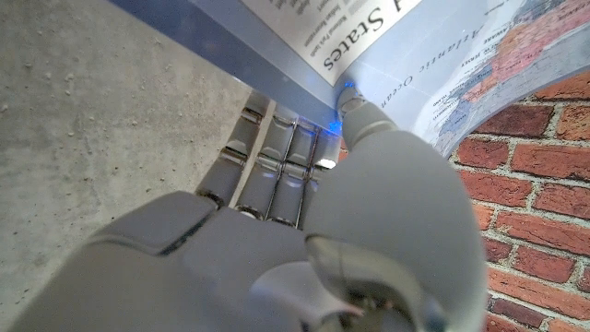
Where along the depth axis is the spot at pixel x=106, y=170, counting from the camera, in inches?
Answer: 13.1
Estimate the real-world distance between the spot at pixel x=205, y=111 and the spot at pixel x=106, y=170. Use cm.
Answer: 20.8
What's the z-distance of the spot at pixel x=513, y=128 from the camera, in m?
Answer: 0.415
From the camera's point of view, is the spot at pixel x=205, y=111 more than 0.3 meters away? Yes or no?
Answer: Yes
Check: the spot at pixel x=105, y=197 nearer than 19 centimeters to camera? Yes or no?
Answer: No
